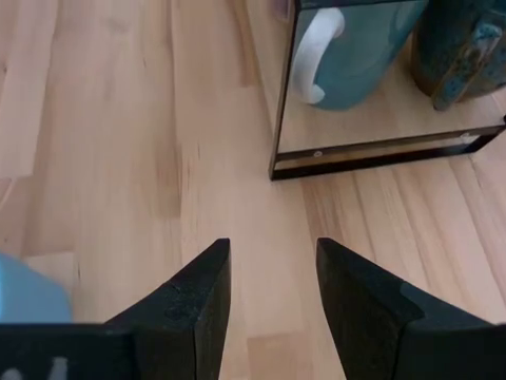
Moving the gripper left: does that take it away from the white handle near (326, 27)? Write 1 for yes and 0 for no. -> 1
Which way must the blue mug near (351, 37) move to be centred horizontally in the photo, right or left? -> left
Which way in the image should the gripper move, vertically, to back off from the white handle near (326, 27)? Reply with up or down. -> down
